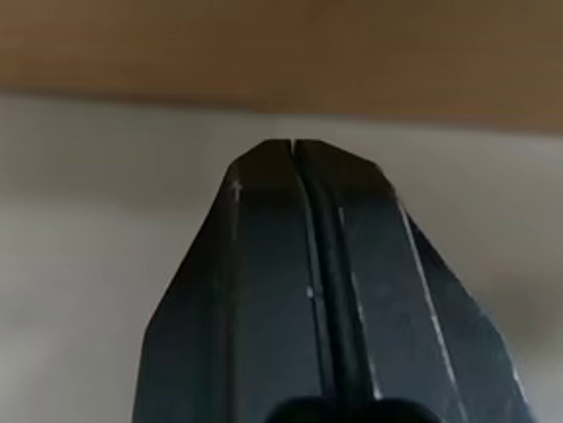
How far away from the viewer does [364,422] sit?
0.061m

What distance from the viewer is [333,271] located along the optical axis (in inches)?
2.66

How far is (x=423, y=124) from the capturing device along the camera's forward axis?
0.119 meters

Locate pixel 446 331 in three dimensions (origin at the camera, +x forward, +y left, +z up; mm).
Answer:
(65, -13, -10)

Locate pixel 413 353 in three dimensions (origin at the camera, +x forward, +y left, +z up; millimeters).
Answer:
(62, -10, -11)

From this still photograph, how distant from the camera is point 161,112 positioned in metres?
0.108

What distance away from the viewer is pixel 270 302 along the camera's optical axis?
0.064 meters

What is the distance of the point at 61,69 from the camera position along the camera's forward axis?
0.102 m

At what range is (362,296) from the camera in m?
0.065

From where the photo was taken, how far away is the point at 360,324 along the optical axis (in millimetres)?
63

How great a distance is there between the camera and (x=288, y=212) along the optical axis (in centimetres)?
7.2
